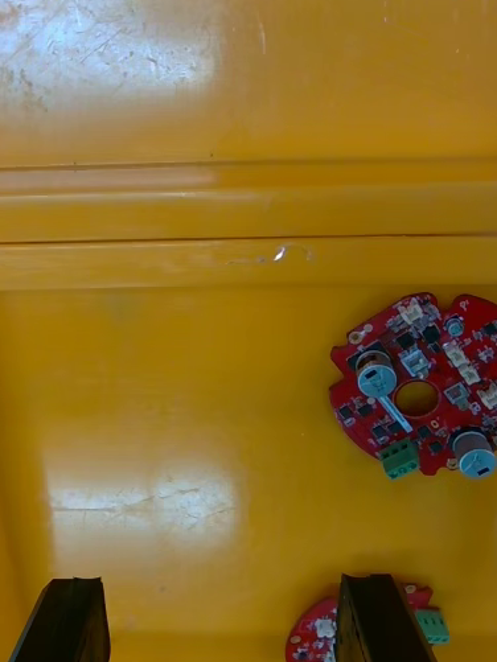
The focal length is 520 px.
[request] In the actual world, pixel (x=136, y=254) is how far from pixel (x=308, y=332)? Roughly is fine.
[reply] Best guess: 101 millimeters.
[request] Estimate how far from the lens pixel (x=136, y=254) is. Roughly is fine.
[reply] I'd estimate 163 millimeters.
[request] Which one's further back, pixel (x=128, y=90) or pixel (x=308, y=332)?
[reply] Pixel (x=308, y=332) is further.
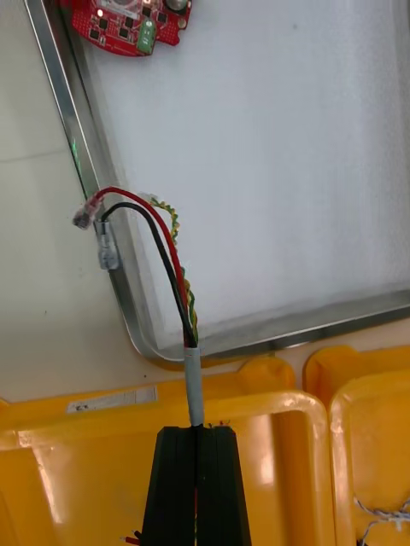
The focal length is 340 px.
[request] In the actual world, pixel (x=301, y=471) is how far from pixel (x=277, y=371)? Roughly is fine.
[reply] Best guess: 77 millimeters.
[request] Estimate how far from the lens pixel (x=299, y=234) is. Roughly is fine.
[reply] I'd estimate 266 millimeters.
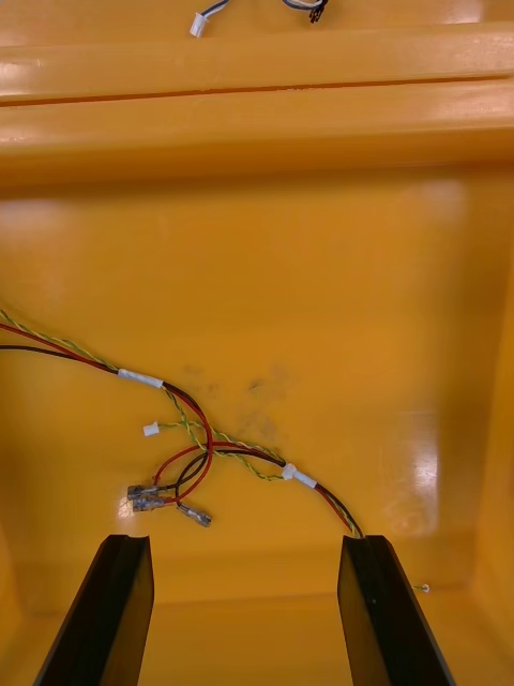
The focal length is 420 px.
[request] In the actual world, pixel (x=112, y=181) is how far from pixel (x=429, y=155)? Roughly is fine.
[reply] Best guess: 144 millimeters.
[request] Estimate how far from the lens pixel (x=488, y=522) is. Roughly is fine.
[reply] I'd estimate 262 millimeters.
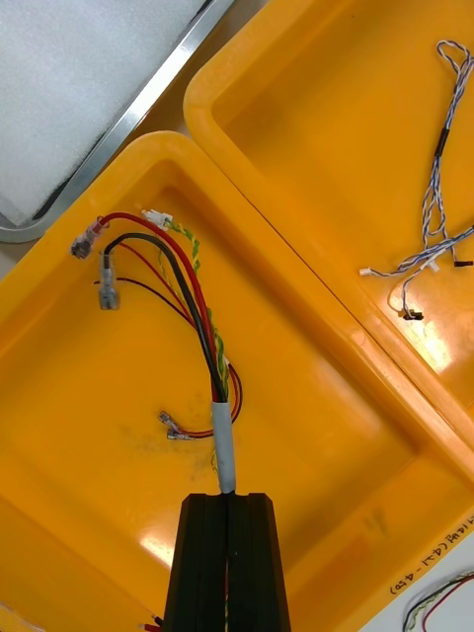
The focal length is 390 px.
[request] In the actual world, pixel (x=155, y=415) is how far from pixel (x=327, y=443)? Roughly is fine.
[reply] Best guess: 143 millimeters.
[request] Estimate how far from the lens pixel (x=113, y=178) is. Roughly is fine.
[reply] I'd estimate 209 millimeters.
